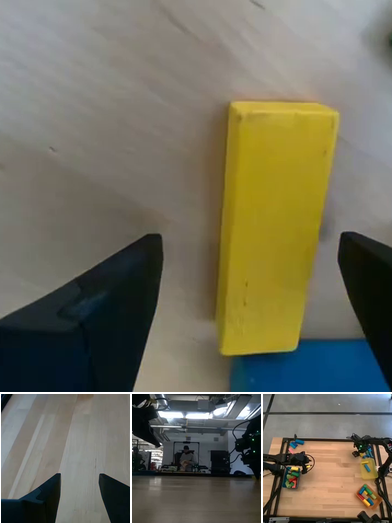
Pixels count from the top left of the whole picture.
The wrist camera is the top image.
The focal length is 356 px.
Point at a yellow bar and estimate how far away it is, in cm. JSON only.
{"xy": [273, 222], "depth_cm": 9.3}
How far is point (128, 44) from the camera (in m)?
0.09
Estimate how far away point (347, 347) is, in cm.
13.0
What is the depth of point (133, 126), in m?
0.09
